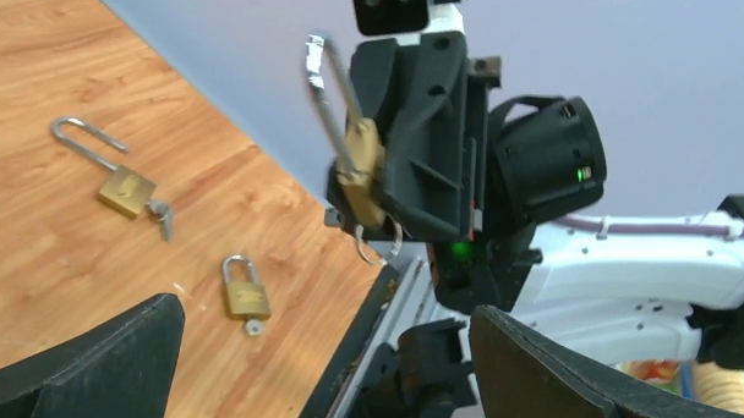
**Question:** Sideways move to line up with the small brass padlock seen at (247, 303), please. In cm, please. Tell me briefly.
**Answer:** 8.5 cm left, roughly.

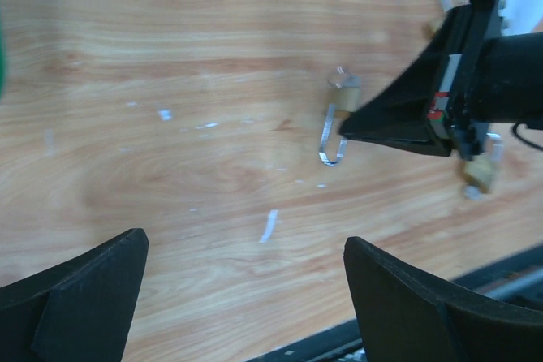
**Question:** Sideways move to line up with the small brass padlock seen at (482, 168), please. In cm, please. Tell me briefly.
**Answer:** 29.1 cm right, roughly.

